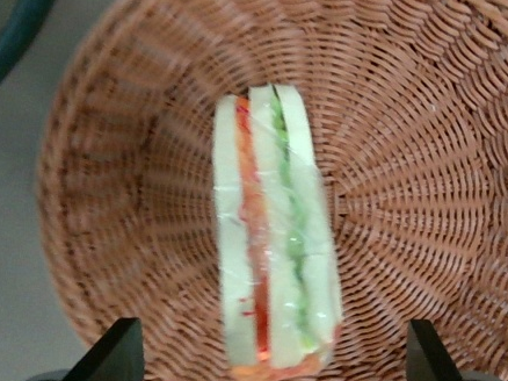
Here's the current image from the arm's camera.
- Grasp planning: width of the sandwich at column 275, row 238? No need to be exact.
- 5 cm
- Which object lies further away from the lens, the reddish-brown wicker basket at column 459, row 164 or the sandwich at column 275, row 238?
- the reddish-brown wicker basket
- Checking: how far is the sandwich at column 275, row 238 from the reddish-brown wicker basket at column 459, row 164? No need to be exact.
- 13 cm
